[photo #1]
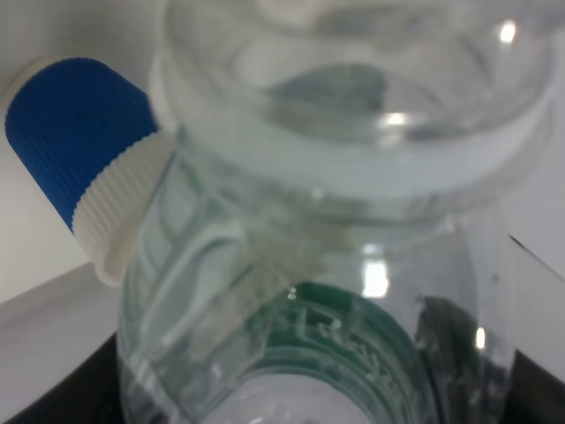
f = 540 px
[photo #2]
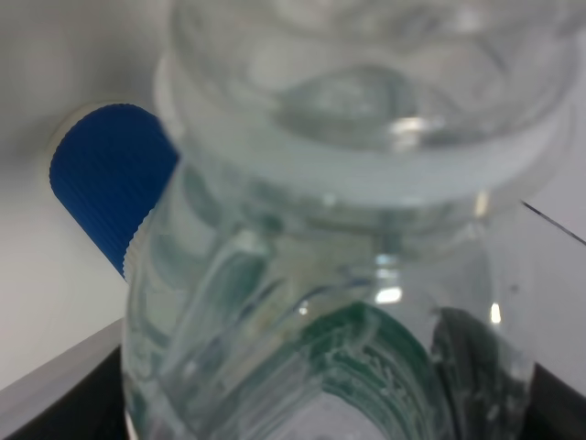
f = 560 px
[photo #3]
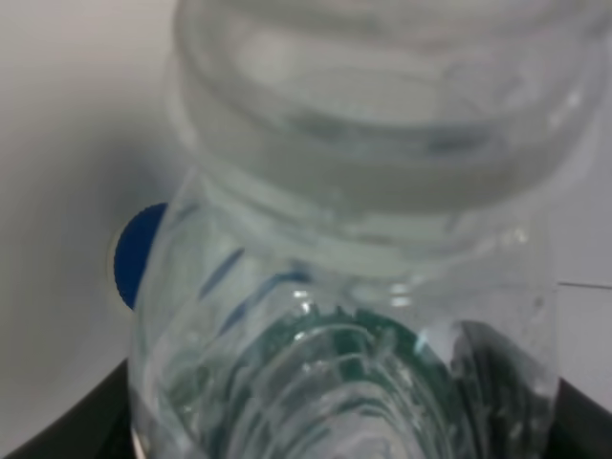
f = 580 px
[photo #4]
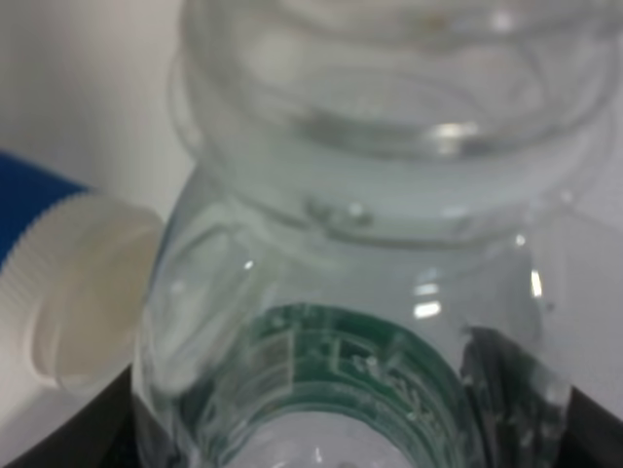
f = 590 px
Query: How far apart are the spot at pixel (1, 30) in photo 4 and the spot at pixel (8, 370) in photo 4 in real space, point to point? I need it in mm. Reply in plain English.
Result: About 210 millimetres apart.
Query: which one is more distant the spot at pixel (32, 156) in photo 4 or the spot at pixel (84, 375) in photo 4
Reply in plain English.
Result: The spot at pixel (32, 156) in photo 4, I'd say.
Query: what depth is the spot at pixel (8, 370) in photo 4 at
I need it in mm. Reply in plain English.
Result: Depth: 360 millimetres.
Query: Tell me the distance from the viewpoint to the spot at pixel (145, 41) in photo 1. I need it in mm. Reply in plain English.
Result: Close to 281 millimetres.
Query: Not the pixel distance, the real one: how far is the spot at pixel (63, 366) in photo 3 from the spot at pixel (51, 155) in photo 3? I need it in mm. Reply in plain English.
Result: About 94 millimetres apart.
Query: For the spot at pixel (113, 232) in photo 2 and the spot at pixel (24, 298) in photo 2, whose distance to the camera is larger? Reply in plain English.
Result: The spot at pixel (24, 298) in photo 2, I'd say.
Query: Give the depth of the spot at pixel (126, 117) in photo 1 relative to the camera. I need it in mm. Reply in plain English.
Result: Estimated at 238 millimetres.
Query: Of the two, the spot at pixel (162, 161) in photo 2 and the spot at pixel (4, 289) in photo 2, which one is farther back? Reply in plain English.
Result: The farther one is the spot at pixel (4, 289) in photo 2.
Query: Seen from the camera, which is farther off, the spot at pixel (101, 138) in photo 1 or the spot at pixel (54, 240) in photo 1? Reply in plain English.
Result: The spot at pixel (54, 240) in photo 1 is farther.
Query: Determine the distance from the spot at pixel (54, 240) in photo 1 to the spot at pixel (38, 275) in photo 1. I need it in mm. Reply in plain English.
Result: About 32 millimetres, straight-line.
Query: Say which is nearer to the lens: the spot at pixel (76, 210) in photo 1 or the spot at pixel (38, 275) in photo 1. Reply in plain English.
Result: Going with the spot at pixel (76, 210) in photo 1.
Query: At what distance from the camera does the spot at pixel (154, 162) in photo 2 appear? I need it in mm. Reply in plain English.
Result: Estimated at 245 millimetres.
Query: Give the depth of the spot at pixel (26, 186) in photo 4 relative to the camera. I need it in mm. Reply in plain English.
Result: It's about 246 millimetres away.
